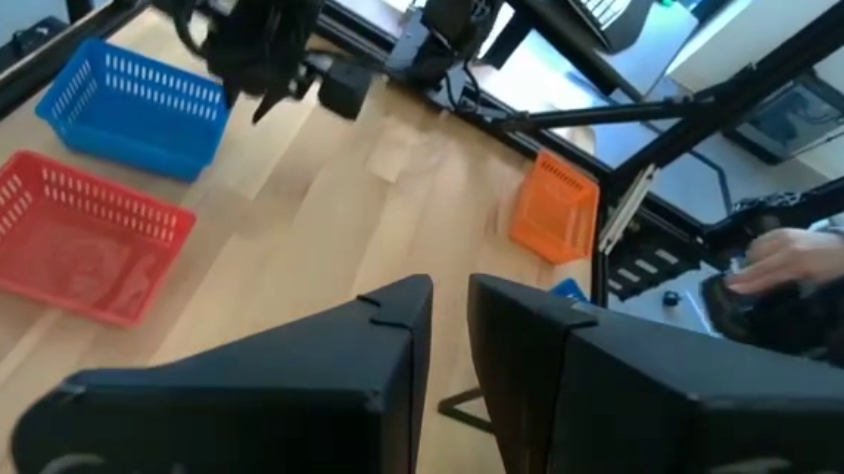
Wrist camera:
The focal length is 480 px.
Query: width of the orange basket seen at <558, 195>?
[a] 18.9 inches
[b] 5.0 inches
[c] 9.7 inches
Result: b
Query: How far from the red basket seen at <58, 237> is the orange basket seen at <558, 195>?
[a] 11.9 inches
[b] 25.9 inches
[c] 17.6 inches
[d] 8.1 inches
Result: b
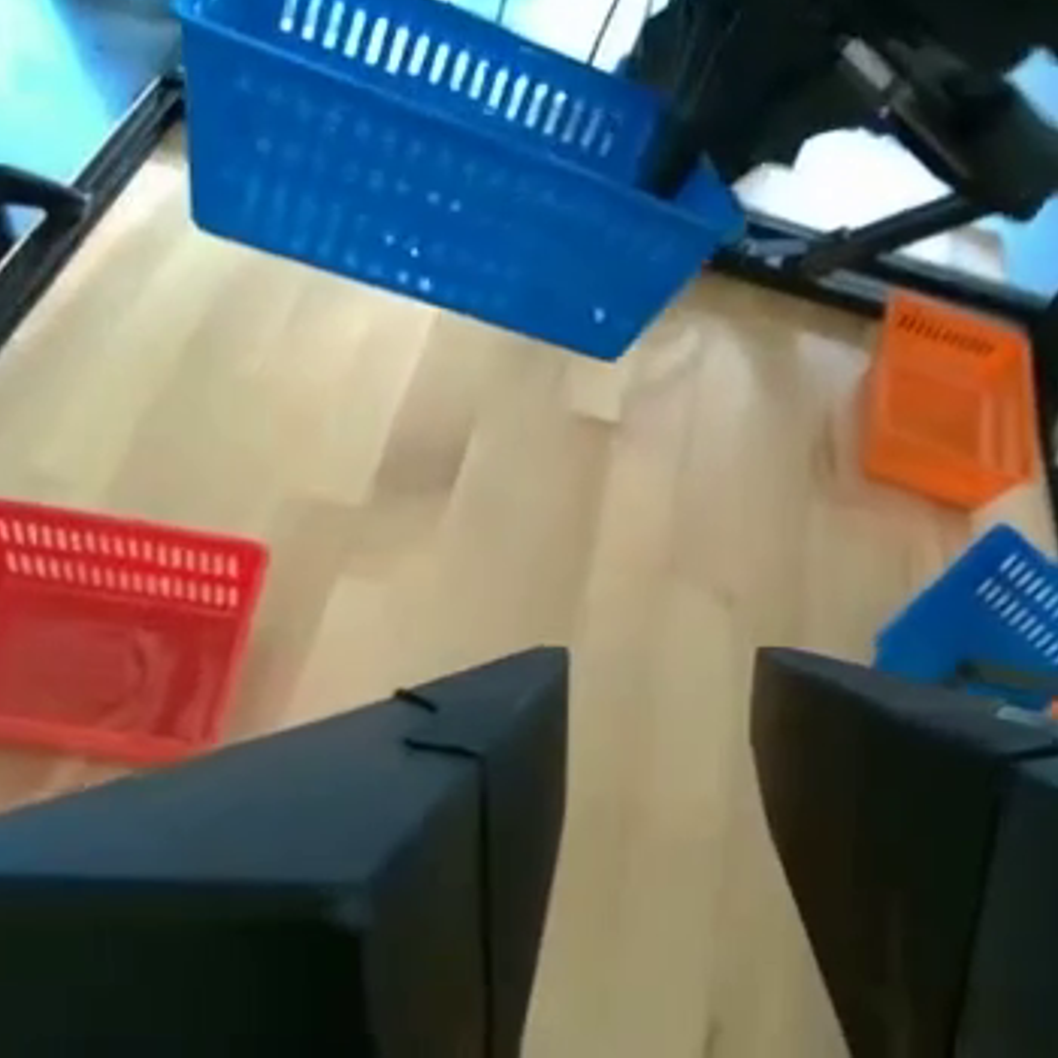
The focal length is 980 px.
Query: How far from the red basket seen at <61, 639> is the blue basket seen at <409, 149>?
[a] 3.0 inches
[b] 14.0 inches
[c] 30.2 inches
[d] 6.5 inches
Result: b
